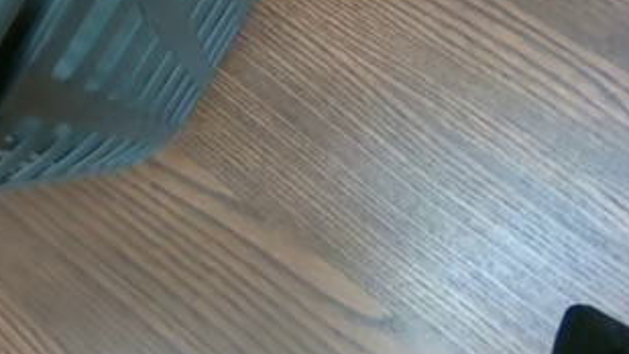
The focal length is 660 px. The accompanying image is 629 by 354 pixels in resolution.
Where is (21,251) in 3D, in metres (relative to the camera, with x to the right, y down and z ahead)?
(-0.160, 0.042, 0.346)

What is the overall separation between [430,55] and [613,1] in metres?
0.092

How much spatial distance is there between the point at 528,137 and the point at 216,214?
0.521ft

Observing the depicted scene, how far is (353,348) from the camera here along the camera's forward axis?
0.339m

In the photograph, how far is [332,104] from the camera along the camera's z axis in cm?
34.7

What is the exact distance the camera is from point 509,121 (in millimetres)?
345

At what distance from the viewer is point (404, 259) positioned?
1.121 feet

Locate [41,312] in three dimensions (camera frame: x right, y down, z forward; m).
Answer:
(-0.146, 0.073, 0.344)

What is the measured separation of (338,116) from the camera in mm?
347

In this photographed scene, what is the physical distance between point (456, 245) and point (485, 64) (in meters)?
0.091

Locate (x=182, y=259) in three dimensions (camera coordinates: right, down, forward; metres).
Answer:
(-0.069, 0.043, 0.344)

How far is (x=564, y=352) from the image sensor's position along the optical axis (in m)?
0.102

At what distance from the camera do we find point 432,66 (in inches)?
13.68

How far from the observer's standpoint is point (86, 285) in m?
0.344

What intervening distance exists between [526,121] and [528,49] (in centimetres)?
3.6

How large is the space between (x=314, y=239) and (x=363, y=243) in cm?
2.4

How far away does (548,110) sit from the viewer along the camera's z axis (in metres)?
0.345

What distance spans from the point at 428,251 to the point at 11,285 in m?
0.220
